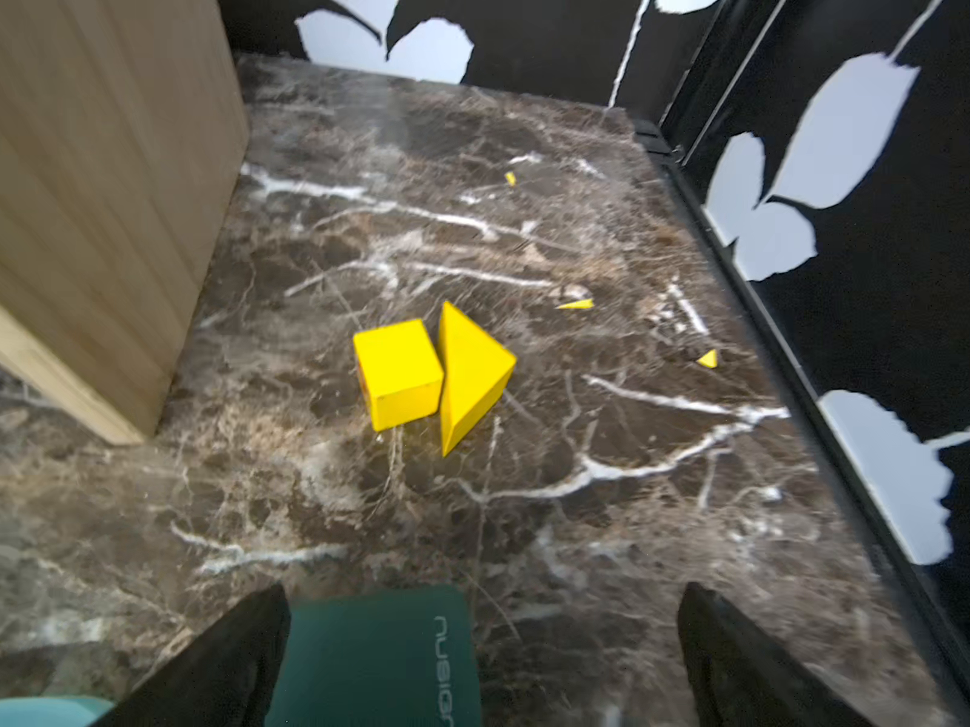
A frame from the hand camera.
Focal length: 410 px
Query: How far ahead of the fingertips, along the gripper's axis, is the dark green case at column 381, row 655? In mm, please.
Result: About 7 mm, forward only.
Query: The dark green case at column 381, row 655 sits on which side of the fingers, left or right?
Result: That's left.
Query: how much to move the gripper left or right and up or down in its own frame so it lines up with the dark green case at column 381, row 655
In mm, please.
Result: It's 28 mm left and 30 mm down.
